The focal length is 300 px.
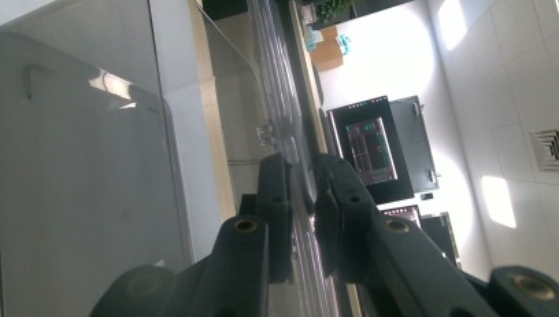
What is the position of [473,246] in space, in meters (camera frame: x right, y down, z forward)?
(2.521, 1.142, 3.872)

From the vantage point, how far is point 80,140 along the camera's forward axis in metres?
0.19

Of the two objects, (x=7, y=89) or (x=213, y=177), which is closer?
(x=7, y=89)

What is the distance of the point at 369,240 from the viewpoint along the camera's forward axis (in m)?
0.07

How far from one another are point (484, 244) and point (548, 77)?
7.403 ft

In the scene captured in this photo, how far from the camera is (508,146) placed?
316.2 centimetres

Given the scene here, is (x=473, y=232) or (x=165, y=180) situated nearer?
(x=165, y=180)

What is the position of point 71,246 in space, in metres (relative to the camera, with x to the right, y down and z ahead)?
(-0.123, 0.052, 0.172)

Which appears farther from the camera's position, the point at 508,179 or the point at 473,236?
the point at 473,236

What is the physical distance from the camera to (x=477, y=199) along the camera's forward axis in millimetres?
3880

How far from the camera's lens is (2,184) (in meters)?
0.14

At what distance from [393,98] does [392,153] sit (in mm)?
2717

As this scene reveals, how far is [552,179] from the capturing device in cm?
270.9

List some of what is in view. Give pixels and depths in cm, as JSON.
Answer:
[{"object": "thin lid", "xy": [293, 133], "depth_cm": 10.3}]

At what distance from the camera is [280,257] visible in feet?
0.25

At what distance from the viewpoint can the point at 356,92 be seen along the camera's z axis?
4.21 metres

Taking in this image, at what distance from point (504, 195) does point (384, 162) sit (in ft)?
8.58

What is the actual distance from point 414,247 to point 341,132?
1.76m
